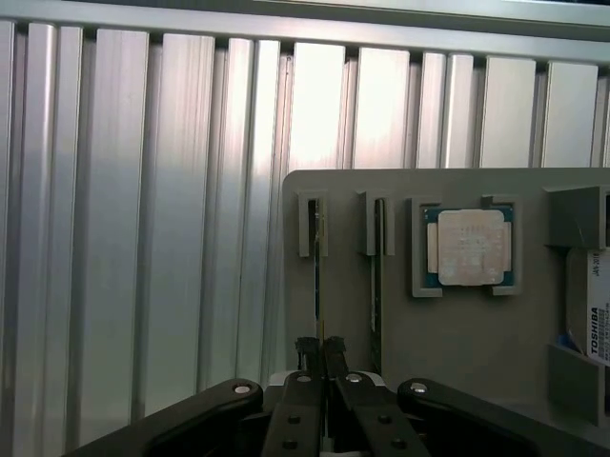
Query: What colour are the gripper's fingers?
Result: The gripper's fingers are black.
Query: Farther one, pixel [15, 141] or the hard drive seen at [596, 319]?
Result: Pixel [15, 141]
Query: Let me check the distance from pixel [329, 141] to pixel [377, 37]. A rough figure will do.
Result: Approx. 3 inches
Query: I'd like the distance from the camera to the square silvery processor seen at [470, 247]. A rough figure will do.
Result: Approx. 8 inches
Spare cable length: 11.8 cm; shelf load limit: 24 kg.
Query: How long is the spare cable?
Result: 11.8 cm
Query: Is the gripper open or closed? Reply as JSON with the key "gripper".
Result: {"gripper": "closed"}
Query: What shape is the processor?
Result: The processor is roughly square.
